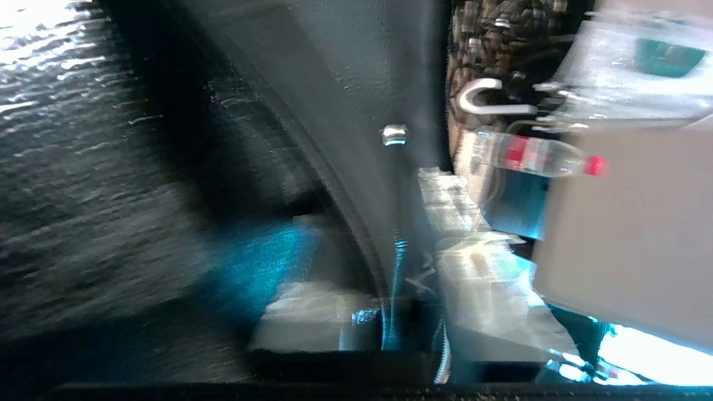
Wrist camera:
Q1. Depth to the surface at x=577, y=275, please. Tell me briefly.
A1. The surface at x=577, y=275 sits 678mm from the camera.

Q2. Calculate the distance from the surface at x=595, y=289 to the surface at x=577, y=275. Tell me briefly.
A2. The straight-line distance between the surface at x=595, y=289 and the surface at x=577, y=275 is 36mm.

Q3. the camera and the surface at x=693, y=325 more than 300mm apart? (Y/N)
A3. Y

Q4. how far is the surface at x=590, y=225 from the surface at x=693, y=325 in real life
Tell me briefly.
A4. A string stretched from the surface at x=693, y=325 to the surface at x=590, y=225 would measure 210mm.

